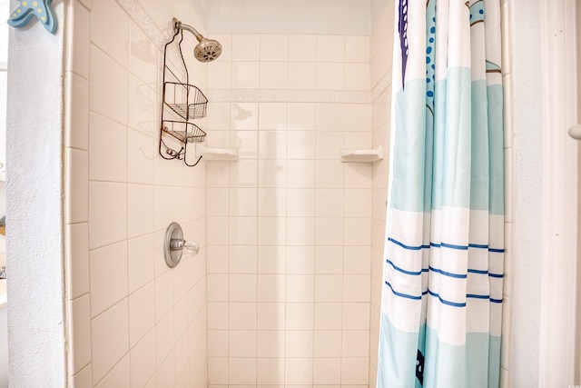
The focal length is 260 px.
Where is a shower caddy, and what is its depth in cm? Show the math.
Pixel: (181, 108)
Edges: (175, 24), (186, 164)
Apparent span = sqrt((186 - 175)**2 + (164 - 24)**2) = 140 px
Actual span ~ 53.8 cm
Depth = focal length * actual span / apparent span = 260 * 53.8 / 140 = 99.9 cm
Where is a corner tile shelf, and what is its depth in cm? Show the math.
Pixel: (362, 155)
Edges: (341, 157), (382, 154)
Apparent span = sqrt((382 - 341)**2 + (157 - 154)**2) = 41 px
Actual span ~ 19.2 cm
Depth = focal length * actual span / apparent span = 260 * 19.2 / 41 = 121.8 cm
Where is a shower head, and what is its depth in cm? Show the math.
Pixel: (203, 44)
Edges: (173, 18), (217, 57)
Apparent span = sqrt((217 - 173)**2 + (57 - 18)**2) = 59 px
Actual span ~ 22.1 cm
Depth = focal length * actual span / apparent span = 260 * 22.1 / 59 = 97.4 cm
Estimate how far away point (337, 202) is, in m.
1.344
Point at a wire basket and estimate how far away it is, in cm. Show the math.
Pixel: (185, 94)
Edges: (163, 87), (205, 112)
Apparent span = sqrt((205 - 163)**2 + (112 - 87)**2) = 49 px
Actual span ~ 19.0 cm
Depth = focal length * actual span / apparent span = 260 * 19.0 / 49 = 100.8 cm
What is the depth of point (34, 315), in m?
0.582
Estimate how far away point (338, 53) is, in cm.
133.9
